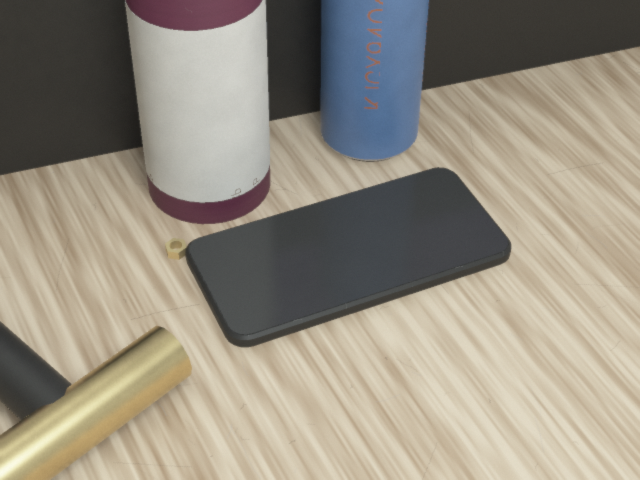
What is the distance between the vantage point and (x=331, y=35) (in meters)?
0.59

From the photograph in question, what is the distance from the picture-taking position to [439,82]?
68.1 centimetres

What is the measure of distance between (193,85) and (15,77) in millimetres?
106

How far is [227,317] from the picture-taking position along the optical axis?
0.54 metres

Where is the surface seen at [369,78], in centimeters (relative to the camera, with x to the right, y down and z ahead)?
(2.5, -8.0, 59.2)

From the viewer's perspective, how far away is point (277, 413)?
1.688 ft

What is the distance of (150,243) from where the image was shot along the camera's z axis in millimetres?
589

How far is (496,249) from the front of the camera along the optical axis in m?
0.58

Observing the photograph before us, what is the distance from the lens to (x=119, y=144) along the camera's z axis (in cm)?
63.7

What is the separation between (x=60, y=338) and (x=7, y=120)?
127 mm

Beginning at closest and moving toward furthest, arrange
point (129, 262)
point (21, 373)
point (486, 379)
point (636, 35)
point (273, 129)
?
point (21, 373) → point (486, 379) → point (129, 262) → point (273, 129) → point (636, 35)

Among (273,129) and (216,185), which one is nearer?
(216,185)

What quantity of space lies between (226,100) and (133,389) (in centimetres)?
14.1

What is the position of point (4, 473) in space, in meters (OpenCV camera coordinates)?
(-0.122, 0.091, 0.463)

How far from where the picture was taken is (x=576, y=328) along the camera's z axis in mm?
551

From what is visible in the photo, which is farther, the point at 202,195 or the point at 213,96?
the point at 202,195

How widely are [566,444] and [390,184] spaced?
170mm
